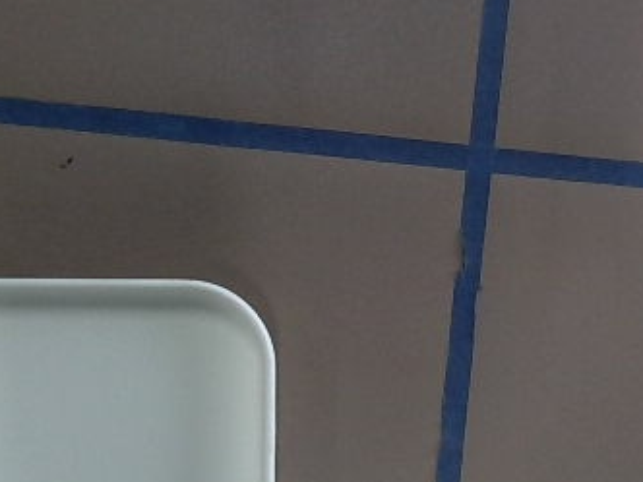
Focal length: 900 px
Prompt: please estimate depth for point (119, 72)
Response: 35.6cm

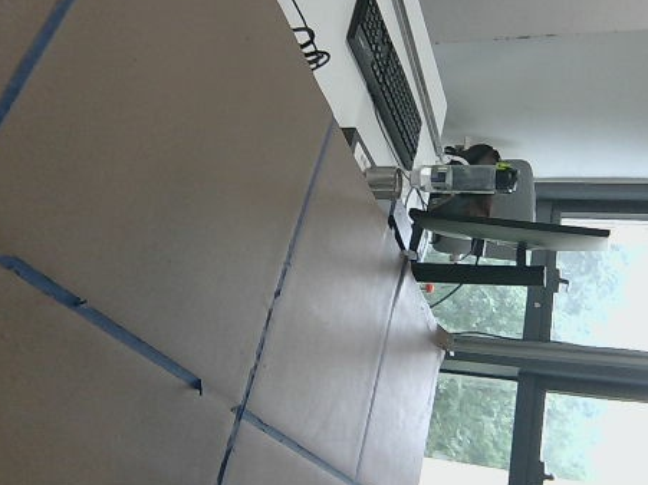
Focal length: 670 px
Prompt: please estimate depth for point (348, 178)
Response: 93.5cm

